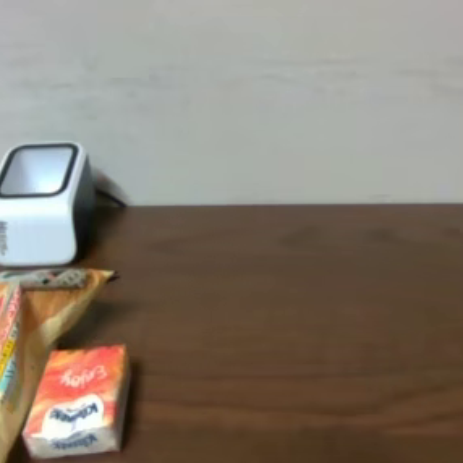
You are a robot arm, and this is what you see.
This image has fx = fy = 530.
**Question:** If you ran np.fliplr on the photo, which side would the orange box located at column 75, row 423 appear on, right or left?
**Answer:** Right

**Question:** If the image were mirrored left to right before planning, on which side, right or left, would the white barcode scanner appear?
**Answer:** Right

**Question:** Which half of a non-mirrored copy of this photo contains the white barcode scanner, left or right?
**Answer:** Left

